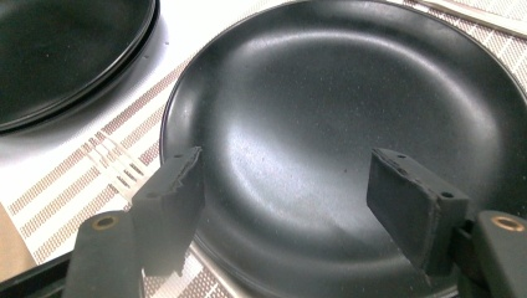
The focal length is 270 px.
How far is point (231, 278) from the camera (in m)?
0.148
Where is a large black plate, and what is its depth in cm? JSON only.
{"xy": [329, 80], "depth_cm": 19.3}
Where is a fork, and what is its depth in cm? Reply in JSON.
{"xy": [123, 169], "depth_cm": 19.0}
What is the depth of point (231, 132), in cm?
18.1
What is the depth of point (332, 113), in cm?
18.0
